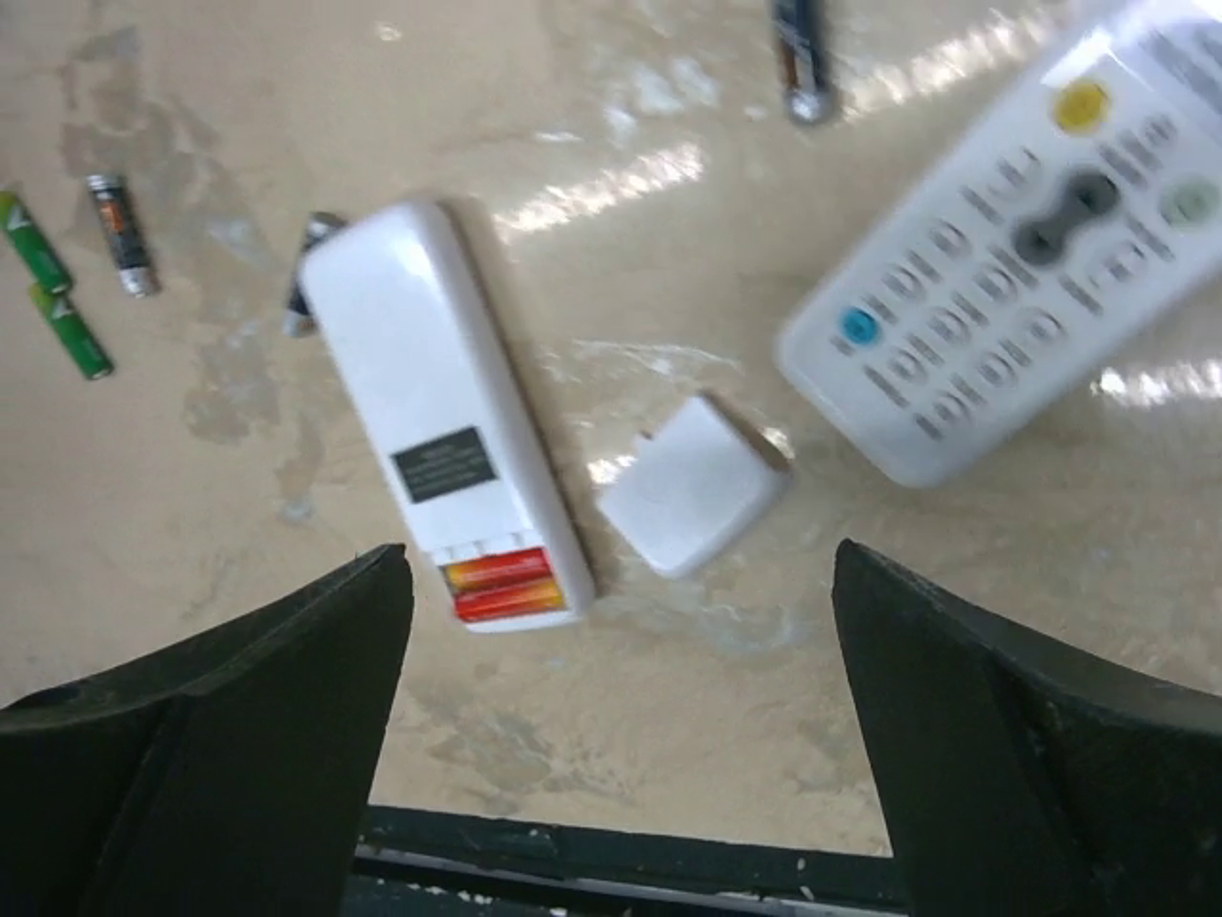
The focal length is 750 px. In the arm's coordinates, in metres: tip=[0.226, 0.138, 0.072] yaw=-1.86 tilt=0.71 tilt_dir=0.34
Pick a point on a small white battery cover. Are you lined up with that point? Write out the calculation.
Small white battery cover: at (697, 486)
Going straight down, the gripper lands at: (722, 473)
Offset right in the image ≈ -0.007 m
Offset up in the image ≈ -0.005 m
Image right, in the arm's axes = (cos(yaw), sin(yaw)) = (cos(-1.86), sin(-1.86)) = (-0.285, -0.958)
Image up, in the arm's axes = (-sin(yaw), cos(yaw)) = (0.958, -0.285)
Move = offset right × image right + offset up × image up = -0.007 × (-0.285, -0.958) + (-0.005) × (0.958, -0.285) = (-0.003, 0.008) m
Goal = tip + move = (0.226, 0.138) + (-0.003, 0.008) = (0.223, 0.146) m
Length of the move = √((-0.003)² + 0.008²) = 0.009 m
Lined up (within 0.02 m)? 0.009 < 0.02, so yes
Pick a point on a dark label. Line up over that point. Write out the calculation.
Dark label: at (451, 463)
Going straight down, the gripper lands at: (722, 473)
Offset right in the image ≈ -0.080 m
Offset up in the image ≈ -0.005 m
Image right, in the arm's axes = (cos(yaw), sin(yaw)) = (cos(-1.86), sin(-1.86)) = (-0.285, -0.958)
Image up, in the arm's axes = (-sin(yaw), cos(yaw)) = (0.958, -0.285)
Move = offset right × image right + offset up × image up = -0.080 × (-0.285, -0.958) + (-0.005) × (0.958, -0.285) = (0.018, 0.078) m
Goal = tip + move = (0.226, 0.138) + (0.018, 0.078) = (0.244, 0.216) m
Length of the move = √(0.018² + 0.078²) = 0.080 m
Already lined up (within 0.02 m)? 0.080 ≥ 0.02, so no
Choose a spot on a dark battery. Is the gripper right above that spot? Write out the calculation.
Dark battery: at (107, 190)
Going straight down, the gripper lands at: (722, 473)
Offset right in the image ≈ -0.232 m
Offset up in the image ≈ 0.075 m
Image right, in the arm's axes = (cos(yaw), sin(yaw)) = (cos(-1.86), sin(-1.86)) = (-0.285, -0.958)
Image up, in the arm's axes = (-sin(yaw), cos(yaw)) = (0.958, -0.285)
Move = offset right × image right + offset up × image up = -0.232 × (-0.285, -0.958) + 0.075 × (0.958, -0.285) = (0.138, 0.201) m
Goal = tip + move = (0.226, 0.138) + (0.138, 0.201) = (0.364, 0.339) m
Length of the move = √(0.138² + 0.201²) = 0.244 m
Lined up (within 0.02 m)? 0.244 ≥ 0.02, so no
